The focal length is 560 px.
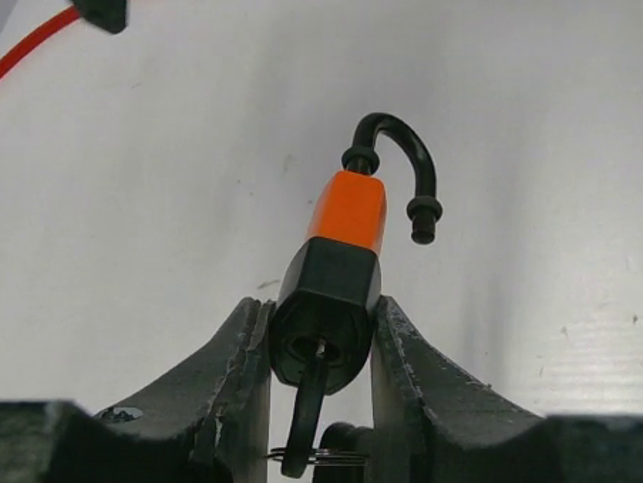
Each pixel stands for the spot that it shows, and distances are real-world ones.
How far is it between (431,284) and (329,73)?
0.180 metres

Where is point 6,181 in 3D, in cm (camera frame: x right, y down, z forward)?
(-29.4, -5.6, 51.9)

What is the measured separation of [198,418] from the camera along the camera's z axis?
0.232 ft

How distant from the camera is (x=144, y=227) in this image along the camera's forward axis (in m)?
0.404

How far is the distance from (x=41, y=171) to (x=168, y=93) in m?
0.142

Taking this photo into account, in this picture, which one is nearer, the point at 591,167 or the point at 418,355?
the point at 418,355

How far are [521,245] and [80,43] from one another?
0.504 meters

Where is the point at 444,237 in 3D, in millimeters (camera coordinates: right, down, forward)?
(65, -2, 295)

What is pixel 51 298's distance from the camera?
1.367 ft

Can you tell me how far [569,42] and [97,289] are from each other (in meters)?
0.345

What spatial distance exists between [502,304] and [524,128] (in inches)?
3.98

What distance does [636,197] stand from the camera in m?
0.261

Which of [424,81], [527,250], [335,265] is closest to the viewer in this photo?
[335,265]

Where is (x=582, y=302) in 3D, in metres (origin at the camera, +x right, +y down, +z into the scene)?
(0.118, 0.028, 0.250)

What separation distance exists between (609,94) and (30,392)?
1.332ft

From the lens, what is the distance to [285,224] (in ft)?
1.140

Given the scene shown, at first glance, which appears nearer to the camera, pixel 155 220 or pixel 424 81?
pixel 424 81

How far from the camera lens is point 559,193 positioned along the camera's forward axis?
10.94 inches

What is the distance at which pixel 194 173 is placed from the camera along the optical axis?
0.406m

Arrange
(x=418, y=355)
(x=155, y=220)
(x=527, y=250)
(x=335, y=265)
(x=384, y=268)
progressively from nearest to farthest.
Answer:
(x=418, y=355) < (x=335, y=265) < (x=527, y=250) < (x=384, y=268) < (x=155, y=220)

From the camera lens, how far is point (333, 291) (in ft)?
0.385

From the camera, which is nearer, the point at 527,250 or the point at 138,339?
the point at 527,250

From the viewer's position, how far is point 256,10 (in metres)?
0.461
